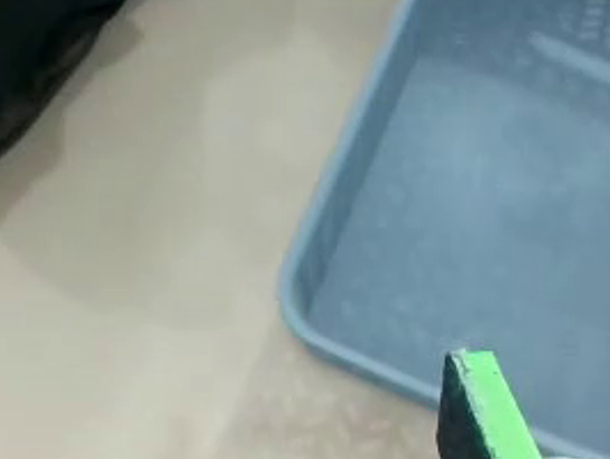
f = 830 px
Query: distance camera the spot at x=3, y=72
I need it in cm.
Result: 36.3
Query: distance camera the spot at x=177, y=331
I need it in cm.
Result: 43.7
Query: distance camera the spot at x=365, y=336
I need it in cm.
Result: 43.6
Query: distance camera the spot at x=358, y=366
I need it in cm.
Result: 31.6
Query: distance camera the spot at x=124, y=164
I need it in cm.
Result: 46.0
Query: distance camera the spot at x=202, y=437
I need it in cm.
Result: 42.4
